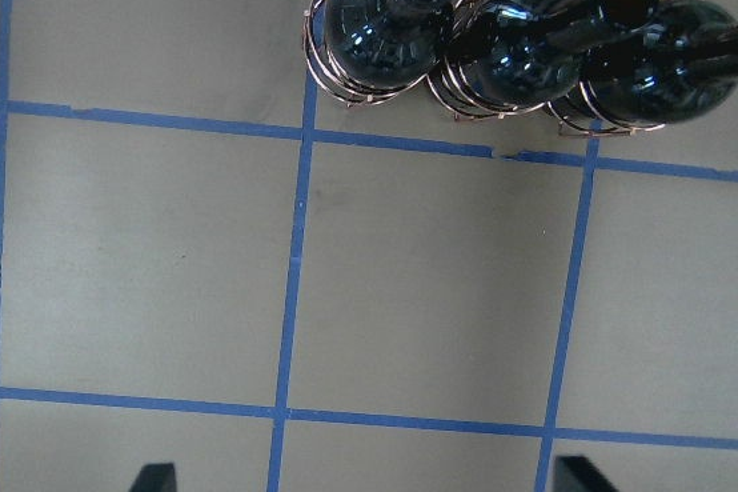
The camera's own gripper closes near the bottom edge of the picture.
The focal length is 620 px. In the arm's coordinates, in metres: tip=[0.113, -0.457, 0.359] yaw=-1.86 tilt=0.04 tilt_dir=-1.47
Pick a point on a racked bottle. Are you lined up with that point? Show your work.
Racked bottle: at (369, 27)
Going straight down, the gripper lands at: (316, 282)
Error right in the picture ≈ 0.023 m
Error up in the picture ≈ 0.158 m
Picture right, in the arm's axes = (cos(yaw), sin(yaw)) = (cos(-1.86), sin(-1.86)) = (-0.285, -0.958)
Picture up, in the arm's axes = (-sin(yaw), cos(yaw)) = (0.958, -0.285)
Move = error right * picture right + error up * picture up = 0.023 * (-0.285, -0.958) + 0.158 * (0.958, -0.285) = (0.145, -0.067) m
Goal = tip + move = (0.113, -0.457) + (0.145, -0.067) = (0.258, -0.524) m
Length of the move = sqrt(0.145^2 + (-0.067)^2) = 0.160 m
Lined up (within 0.02 m)? 0.160 >= 0.02, so no
